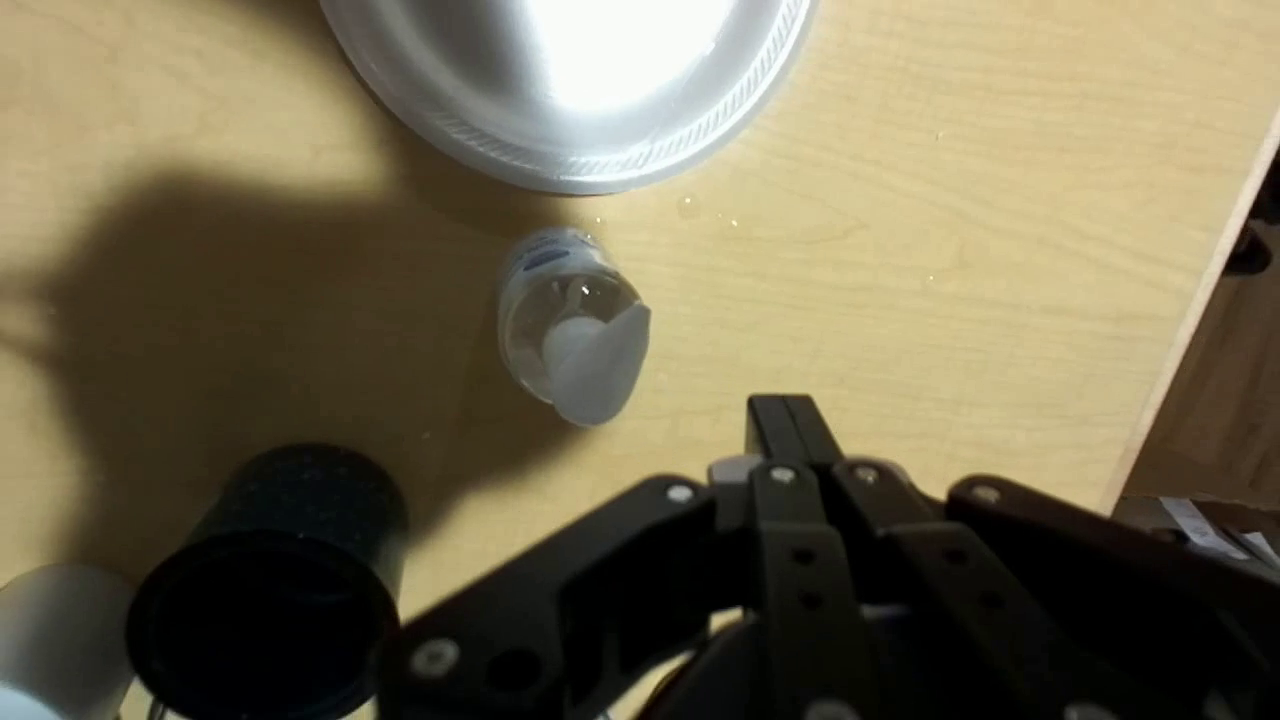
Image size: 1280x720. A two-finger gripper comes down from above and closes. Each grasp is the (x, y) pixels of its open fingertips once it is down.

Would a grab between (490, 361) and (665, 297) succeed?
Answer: Yes

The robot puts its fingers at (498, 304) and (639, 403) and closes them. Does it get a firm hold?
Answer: Yes

